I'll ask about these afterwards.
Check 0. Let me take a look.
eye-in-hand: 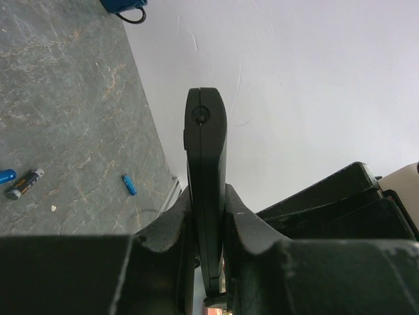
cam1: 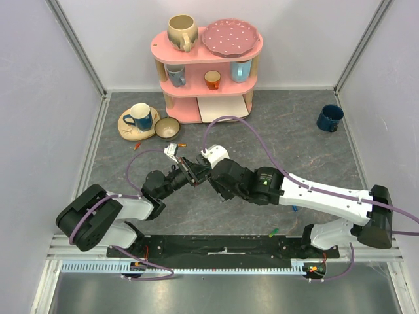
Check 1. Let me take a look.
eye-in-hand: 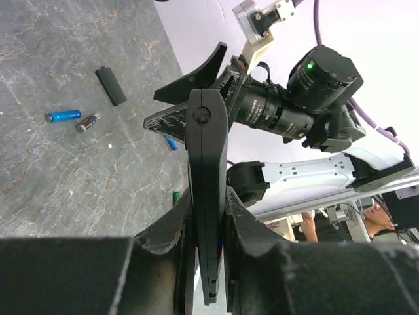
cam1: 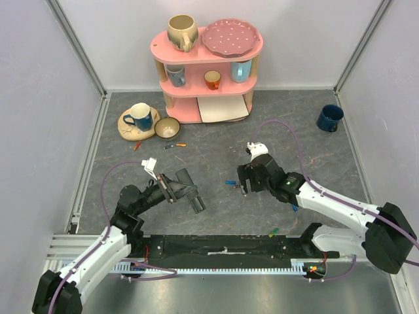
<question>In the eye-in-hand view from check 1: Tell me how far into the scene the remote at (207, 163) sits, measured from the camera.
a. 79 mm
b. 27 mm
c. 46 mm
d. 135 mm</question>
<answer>a</answer>
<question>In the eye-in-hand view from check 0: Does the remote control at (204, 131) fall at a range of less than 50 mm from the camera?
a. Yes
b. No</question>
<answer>b</answer>
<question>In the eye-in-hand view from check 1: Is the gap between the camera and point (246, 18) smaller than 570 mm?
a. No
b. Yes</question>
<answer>b</answer>
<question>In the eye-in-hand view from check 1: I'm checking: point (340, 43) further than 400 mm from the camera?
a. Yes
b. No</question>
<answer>a</answer>
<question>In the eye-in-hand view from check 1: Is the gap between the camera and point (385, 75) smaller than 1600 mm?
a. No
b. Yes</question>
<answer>b</answer>
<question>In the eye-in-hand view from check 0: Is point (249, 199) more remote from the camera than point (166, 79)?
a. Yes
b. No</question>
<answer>a</answer>
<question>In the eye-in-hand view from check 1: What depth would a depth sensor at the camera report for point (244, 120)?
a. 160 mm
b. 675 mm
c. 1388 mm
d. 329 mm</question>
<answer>d</answer>
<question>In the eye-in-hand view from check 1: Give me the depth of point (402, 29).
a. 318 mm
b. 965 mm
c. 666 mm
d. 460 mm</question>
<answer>c</answer>
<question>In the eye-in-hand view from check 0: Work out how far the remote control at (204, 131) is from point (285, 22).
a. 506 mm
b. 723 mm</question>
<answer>b</answer>
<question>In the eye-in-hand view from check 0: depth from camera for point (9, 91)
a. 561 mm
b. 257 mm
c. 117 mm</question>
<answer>b</answer>
